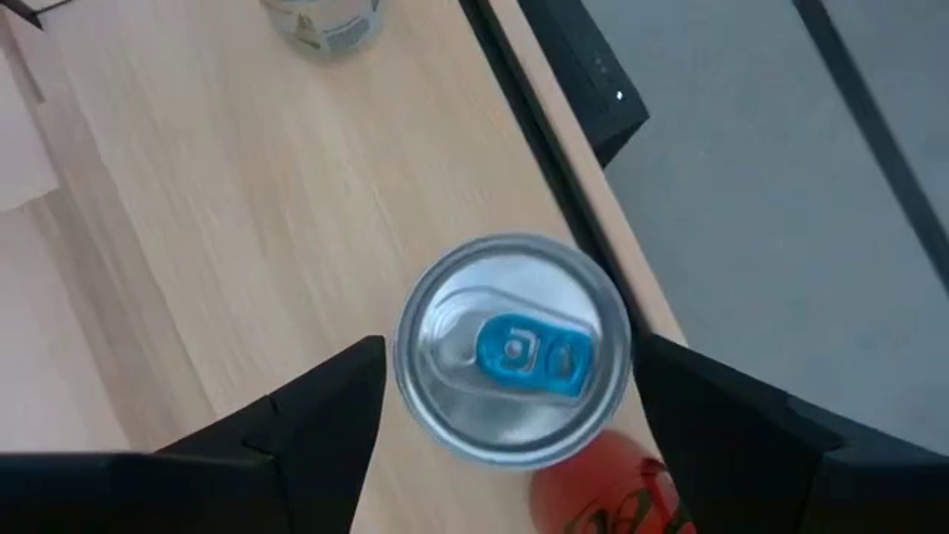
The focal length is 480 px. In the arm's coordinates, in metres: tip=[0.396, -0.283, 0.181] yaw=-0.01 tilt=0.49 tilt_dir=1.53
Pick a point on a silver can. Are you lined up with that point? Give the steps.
Silver can: at (512, 353)
Going straight down, the gripper lands at: (518, 352)
Error right in the image ≈ -0.001 m
Error up in the image ≈ 0.000 m
Image right, in the arm's axes = (cos(yaw), sin(yaw)) = (cos(-0.01), sin(-0.01)) = (1.000, -0.010)
Image up, in the arm's axes = (-sin(yaw), cos(yaw)) = (0.010, 1.000)
Move = error right × image right + error up × image up = -0.001 × (1.000, -0.010) + 0.000 × (0.010, 1.000) = (-0.001, 0.000) m
New position = tip + move = (0.396, -0.283) + (-0.001, 0.000) = (0.395, -0.283) m
Distance to move = √((-0.001)² + 0.000²) = 0.001 m
Lined up (within 0.02 m)? 0.001 < 0.02, so yes
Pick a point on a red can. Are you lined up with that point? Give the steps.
Red can: at (601, 494)
Going straight down, the gripper lands at: (518, 352)
Error right in the image ≈ 0.037 m
Error up in the image ≈ -0.052 m
Image right, in the arm's axes = (cos(yaw), sin(yaw)) = (cos(-0.01), sin(-0.01)) = (1.000, -0.010)
Image up, in the arm's axes = (-sin(yaw), cos(yaw)) = (0.010, 1.000)
Move = error right × image right + error up × image up = 0.037 × (1.000, -0.010) + (-0.052) × (0.010, 1.000) = (0.036, -0.052) m
New position = tip + move = (0.396, -0.283) + (0.036, -0.052) = (0.432, -0.335) m
Distance to move = √(0.036² + (-0.052)²) = 0.063 m
Lined up (within 0.02 m)? 0.063 ≥ 0.02, so no
